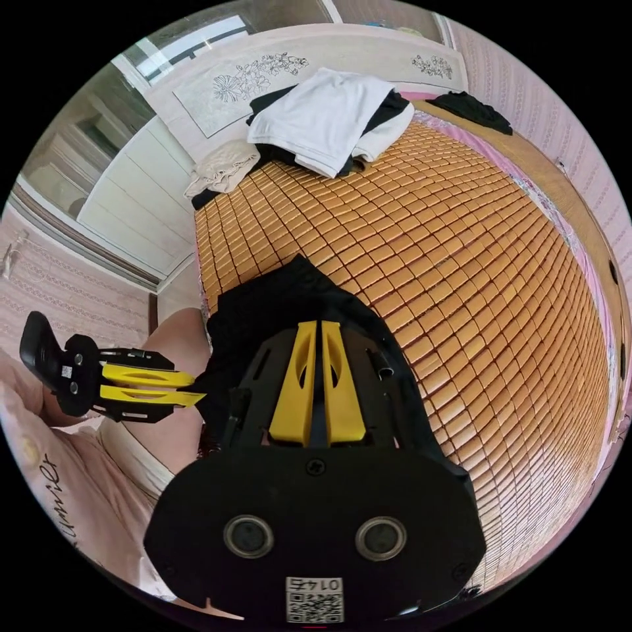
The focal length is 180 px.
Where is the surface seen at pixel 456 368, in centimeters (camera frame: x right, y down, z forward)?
(18.8, 6.1, 20.4)

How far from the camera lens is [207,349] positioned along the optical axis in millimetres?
315

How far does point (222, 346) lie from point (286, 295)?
0.133 metres

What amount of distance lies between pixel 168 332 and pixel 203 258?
181 millimetres

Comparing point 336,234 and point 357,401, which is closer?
point 357,401

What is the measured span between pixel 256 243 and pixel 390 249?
0.244 metres

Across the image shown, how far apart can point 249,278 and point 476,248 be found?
0.404 meters

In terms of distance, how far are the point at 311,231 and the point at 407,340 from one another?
0.235 m

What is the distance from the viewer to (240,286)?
0.969ft

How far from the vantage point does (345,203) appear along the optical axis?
304 millimetres

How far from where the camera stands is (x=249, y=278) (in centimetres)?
30.7

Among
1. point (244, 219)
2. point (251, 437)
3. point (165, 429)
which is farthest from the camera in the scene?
point (244, 219)

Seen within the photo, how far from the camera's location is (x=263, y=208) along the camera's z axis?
1.138 ft

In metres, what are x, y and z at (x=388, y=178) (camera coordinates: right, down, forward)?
(0.146, -0.297, 0.293)

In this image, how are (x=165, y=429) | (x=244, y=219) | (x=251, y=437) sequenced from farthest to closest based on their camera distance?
(x=244, y=219) → (x=165, y=429) → (x=251, y=437)

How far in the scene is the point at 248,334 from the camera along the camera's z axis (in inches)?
10.47

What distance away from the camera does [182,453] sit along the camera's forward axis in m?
0.229

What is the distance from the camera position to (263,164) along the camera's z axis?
400mm

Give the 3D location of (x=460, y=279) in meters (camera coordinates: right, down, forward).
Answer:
(0.218, -0.066, 0.227)

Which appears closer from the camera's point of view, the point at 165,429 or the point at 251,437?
the point at 251,437

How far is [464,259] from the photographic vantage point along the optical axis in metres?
0.231

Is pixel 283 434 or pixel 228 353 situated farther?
pixel 228 353

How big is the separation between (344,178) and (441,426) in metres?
0.475
